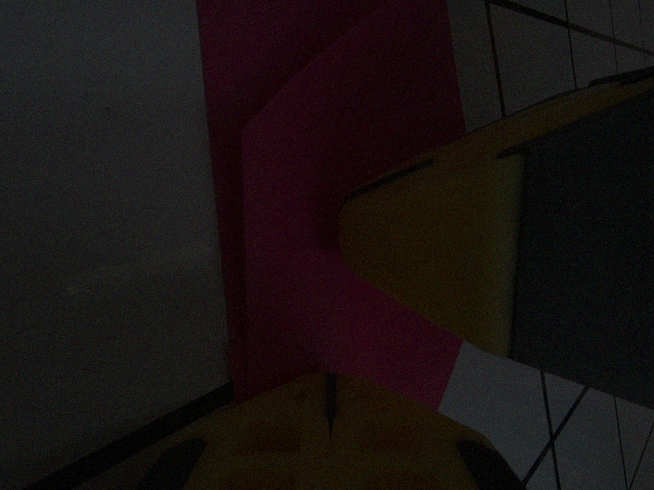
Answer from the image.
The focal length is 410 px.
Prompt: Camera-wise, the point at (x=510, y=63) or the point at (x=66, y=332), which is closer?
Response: point at (x=66, y=332)

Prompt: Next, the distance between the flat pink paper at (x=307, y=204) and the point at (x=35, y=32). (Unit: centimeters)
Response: 6

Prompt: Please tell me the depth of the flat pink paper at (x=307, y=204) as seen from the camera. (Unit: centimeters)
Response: 10

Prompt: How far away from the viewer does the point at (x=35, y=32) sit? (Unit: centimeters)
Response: 6

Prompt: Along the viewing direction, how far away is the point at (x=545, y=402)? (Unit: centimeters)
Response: 19

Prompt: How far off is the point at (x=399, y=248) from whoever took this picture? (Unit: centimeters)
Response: 8

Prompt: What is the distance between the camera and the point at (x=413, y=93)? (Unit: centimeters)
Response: 13

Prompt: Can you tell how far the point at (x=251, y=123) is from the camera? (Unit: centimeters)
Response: 9

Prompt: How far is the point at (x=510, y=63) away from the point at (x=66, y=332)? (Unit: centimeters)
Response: 19

